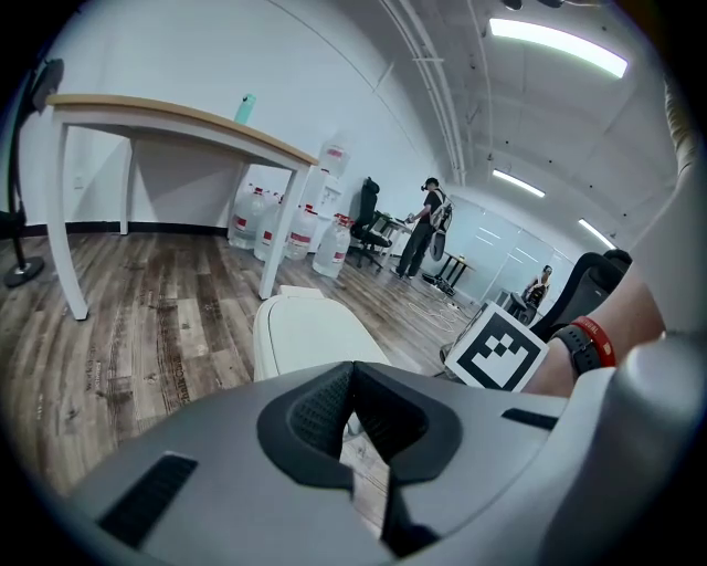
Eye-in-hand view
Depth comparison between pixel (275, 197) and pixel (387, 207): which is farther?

pixel (387, 207)

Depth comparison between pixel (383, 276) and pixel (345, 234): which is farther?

pixel (383, 276)

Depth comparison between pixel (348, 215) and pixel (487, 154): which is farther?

pixel (487, 154)

